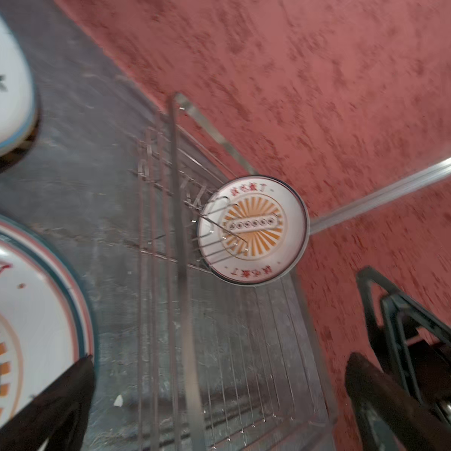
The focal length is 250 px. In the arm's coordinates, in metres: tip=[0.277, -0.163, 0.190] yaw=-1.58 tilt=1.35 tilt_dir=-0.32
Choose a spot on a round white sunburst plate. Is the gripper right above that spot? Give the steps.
Round white sunburst plate: at (254, 217)
Going straight down, the gripper lands at: (3, 417)
Offset right in the image: about 0.199 m
Offset up in the image: about 0.264 m
Image right, in the arm's axes = (cos(yaw), sin(yaw)) = (cos(-1.58), sin(-1.58)) = (-0.009, -1.000)
Image up, in the arm's axes = (-sin(yaw), cos(yaw)) = (1.000, -0.009)
Move = offset right * image right + offset up * image up = 0.199 * (-0.009, -1.000) + 0.264 * (1.000, -0.009) = (0.262, -0.201) m
New position = tip + move = (0.277, -0.163) + (0.262, -0.201) = (0.539, -0.364) m
Distance to move = sqrt(0.262^2 + (-0.201)^2) = 0.330 m
Lined up (within 0.02 m)? 0.330 >= 0.02, so no
